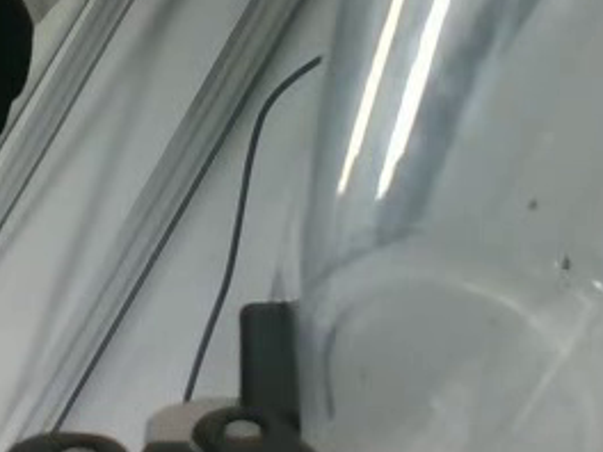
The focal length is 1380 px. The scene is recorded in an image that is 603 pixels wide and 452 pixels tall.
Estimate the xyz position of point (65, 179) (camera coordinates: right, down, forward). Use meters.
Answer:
(-0.568, -0.112, 3.305)

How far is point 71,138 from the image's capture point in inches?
134.69

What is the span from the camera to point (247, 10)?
2.446 m

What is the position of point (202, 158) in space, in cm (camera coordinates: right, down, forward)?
(-17.5, -11.8, 242.6)

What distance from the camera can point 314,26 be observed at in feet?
7.783

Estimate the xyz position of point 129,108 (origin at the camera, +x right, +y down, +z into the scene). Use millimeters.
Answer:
(-394, -268, 3131)

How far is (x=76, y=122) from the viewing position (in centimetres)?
348.3

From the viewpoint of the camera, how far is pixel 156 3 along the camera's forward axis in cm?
338.5

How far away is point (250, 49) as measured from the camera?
2414 millimetres

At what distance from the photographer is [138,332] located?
234.2 cm

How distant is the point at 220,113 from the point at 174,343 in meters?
0.445

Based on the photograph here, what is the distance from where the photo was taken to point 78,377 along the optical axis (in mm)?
2439

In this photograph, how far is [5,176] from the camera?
3.729 metres
